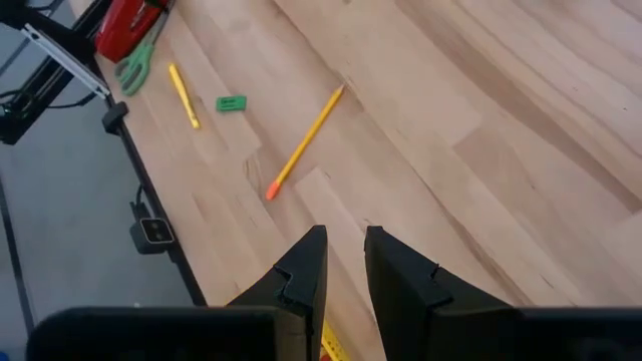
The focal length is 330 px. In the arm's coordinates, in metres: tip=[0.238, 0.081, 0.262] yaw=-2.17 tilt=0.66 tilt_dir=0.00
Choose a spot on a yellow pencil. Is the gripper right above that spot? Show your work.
Yellow pencil: pixel (275, 186)
Spot straight below the gripper: (428, 239)
Error right in the image ≈ -0.191 m
Error up in the image ≈ 0.071 m
Image right, in the arm's axes = (cos(yaw), sin(yaw)) = (cos(-2.17), sin(-2.17)) = (-0.564, -0.826)
Image up, in the arm's axes = (-sin(yaw), cos(yaw)) = (0.826, -0.564)
Move = error right · image right + error up · image up = -0.191 · (-0.564, -0.826) + 0.071 · (0.826, -0.564) = (0.166, 0.118) m
Target = tip + move = (0.238, 0.081) + (0.166, 0.118) = (0.404, 0.199) m
Length of the move = √(0.166² + 0.118²) = 0.204 m
Lined up (within 0.02 m)? 0.204 ≥ 0.02, so no
